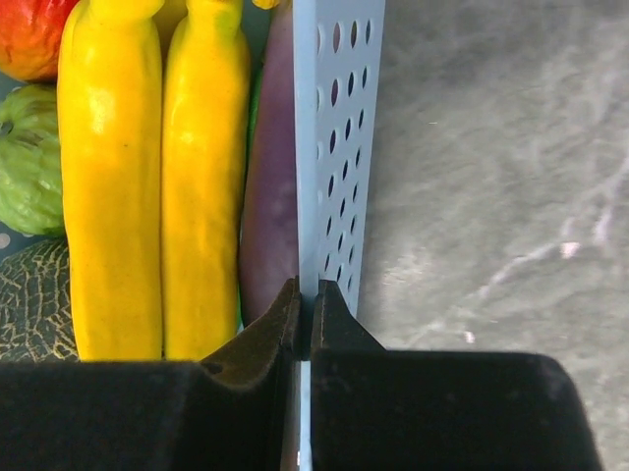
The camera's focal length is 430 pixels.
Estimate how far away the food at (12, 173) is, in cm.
19.1
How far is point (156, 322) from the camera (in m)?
0.175
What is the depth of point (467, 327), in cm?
24.8
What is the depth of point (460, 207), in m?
0.221
